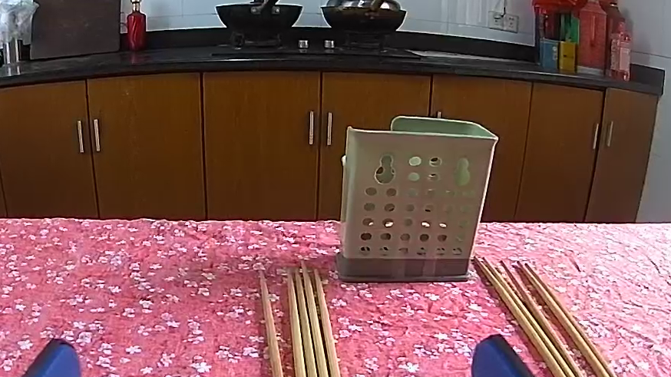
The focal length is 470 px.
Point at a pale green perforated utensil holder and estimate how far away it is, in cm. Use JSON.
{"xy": [412, 200], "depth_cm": 39.7}
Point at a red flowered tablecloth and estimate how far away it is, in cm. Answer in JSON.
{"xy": [143, 326], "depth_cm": 35.5}
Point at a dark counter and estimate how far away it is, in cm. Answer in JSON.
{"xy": [282, 61], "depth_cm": 141.9}
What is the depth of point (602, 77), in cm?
153.2
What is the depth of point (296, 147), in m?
1.524
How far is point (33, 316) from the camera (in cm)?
35.4
